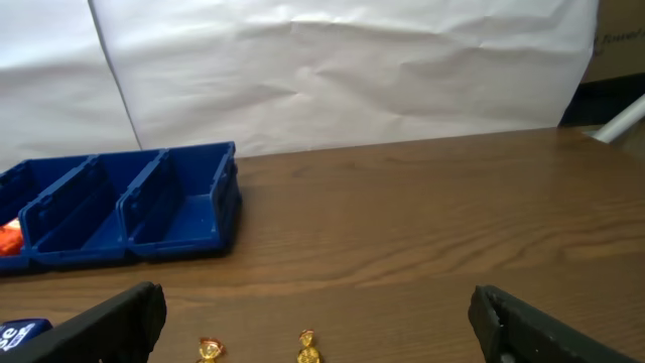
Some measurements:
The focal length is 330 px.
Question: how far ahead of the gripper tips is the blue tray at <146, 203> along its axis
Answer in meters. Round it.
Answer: Looks like 0.25 meters.

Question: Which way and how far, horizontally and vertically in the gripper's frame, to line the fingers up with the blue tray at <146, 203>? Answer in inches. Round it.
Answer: Move 8 inches left and 5 inches down.

